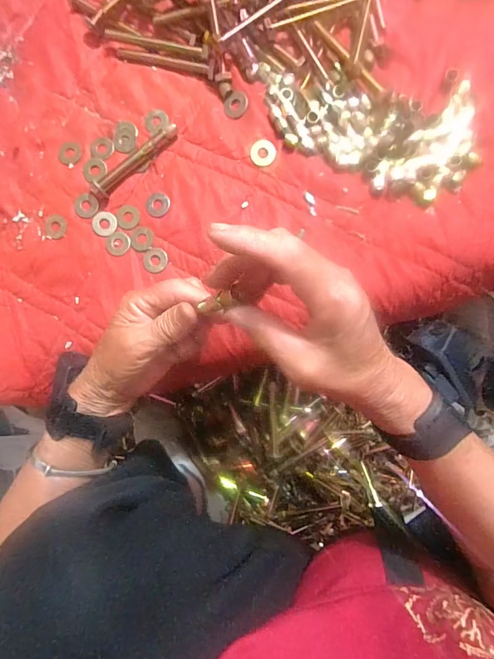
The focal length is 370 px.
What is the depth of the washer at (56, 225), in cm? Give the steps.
Edges: (55, 214), (55, 240)
True size ≈ 2.6 cm
Size in pixels = 240 − 214 = 26 px
Distance from the camera = focal length × true size / size in pixels = 370 × 2.6 / 26 = 37.0 cm
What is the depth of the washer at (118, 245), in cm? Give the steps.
Edges: (118, 231), (118, 256)
True size ≈ 2.5 cm
Size in pixels = 256 − 231 = 25 px
Distance from the camera = focal length × true size / size in pixels = 370 × 2.5 / 25 = 37.0 cm
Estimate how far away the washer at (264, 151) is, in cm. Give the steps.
Edges: (263, 139), (263, 167)
True size ≈ 2.8 cm
Size in pixels = 167 − 139 = 28 px
Distance from the camera = focal length × true size / size in pixels = 370 × 2.8 / 28 = 37.0 cm
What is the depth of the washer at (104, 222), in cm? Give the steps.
Edges: (91, 224), (117, 224)
True size ≈ 2.6 cm
Size in pixels = 117 − 91 = 26 px
Distance from the camera = focal length × true size / size in pixels = 370 × 2.6 / 26 = 37.0 cm
